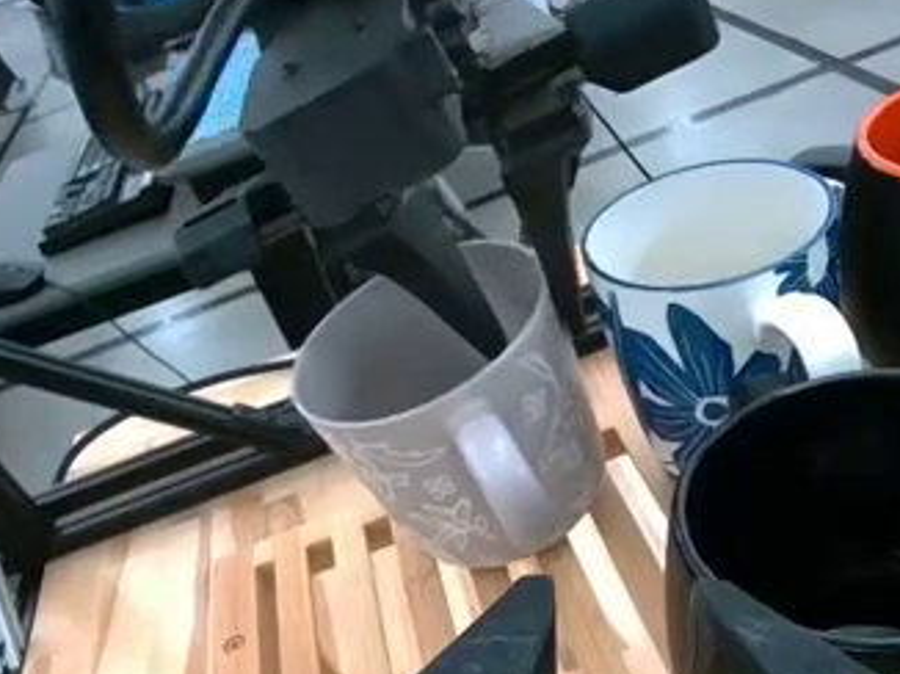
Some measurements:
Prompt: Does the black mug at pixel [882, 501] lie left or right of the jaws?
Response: right

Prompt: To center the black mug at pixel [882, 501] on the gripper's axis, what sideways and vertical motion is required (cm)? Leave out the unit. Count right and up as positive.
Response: (8.4, -3.9)

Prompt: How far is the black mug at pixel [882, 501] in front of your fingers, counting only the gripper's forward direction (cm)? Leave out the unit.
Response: 12.9

